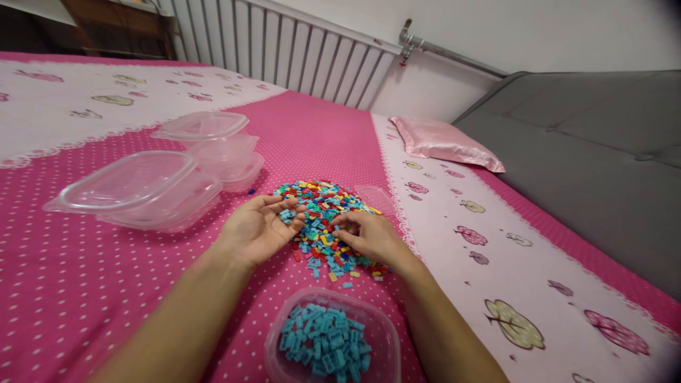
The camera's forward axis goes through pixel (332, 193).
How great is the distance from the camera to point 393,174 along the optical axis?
0.590 metres

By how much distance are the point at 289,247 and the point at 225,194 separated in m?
0.182

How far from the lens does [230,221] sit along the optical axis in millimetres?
170

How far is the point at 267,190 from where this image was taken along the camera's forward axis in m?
0.354

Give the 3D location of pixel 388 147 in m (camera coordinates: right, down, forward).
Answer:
(0.275, -0.302, 0.821)

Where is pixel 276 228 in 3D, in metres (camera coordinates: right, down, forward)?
(-0.075, 0.062, 0.225)

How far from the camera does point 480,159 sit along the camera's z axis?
824 millimetres

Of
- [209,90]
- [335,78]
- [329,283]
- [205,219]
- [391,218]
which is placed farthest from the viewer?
[335,78]

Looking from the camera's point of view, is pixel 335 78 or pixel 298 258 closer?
pixel 298 258

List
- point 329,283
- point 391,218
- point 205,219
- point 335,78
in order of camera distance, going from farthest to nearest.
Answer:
point 335,78 → point 391,218 → point 205,219 → point 329,283

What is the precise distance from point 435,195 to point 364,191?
10.75 inches

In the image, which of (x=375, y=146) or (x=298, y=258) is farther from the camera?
(x=375, y=146)

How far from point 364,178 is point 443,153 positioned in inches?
23.30

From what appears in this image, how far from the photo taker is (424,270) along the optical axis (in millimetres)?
193

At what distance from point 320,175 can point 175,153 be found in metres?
0.292

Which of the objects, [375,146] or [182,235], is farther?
[375,146]

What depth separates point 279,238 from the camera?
208 millimetres

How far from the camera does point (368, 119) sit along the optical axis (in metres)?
1.172

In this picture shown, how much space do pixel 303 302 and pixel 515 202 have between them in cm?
87.9

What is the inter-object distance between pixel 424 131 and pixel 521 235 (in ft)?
2.437

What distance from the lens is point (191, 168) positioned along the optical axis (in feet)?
0.699

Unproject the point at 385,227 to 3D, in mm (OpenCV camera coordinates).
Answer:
(72, 60, 224)

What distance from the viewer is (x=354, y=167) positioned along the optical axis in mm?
552
